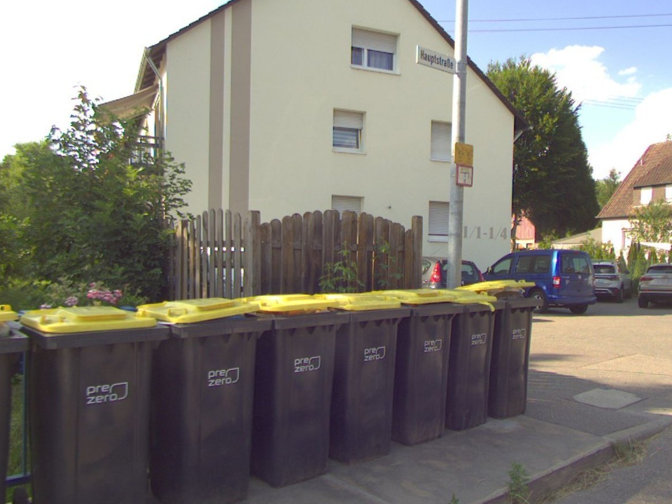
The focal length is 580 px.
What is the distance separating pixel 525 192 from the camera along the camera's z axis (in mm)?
48726

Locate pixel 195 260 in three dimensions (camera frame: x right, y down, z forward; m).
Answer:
(-1.54, 0.09, 6.26)

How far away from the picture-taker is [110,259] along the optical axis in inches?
264

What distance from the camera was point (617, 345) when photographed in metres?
9.43

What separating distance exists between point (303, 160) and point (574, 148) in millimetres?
43438

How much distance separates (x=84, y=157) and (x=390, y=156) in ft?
39.1

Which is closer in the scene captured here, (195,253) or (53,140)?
(195,253)

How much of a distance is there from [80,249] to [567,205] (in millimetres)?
52667

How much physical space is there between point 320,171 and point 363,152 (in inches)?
65.0

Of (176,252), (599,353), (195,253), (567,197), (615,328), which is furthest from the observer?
(567,197)

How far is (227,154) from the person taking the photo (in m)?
17.0

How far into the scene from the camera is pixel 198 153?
16711 mm

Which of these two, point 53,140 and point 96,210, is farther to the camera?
point 53,140

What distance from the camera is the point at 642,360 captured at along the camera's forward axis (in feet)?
27.2

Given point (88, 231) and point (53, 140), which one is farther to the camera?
point (53, 140)

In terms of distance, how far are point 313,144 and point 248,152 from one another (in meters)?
2.10

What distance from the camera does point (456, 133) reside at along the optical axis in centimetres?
585

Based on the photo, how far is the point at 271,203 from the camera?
1759cm

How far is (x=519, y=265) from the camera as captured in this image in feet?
57.9

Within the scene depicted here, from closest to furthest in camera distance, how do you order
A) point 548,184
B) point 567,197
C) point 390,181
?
point 390,181, point 548,184, point 567,197

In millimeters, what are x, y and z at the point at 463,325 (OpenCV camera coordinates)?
(1004, 559, 4544)

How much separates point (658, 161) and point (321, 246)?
4294 cm

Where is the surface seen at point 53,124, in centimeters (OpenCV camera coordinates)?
(-439, -190, 885)
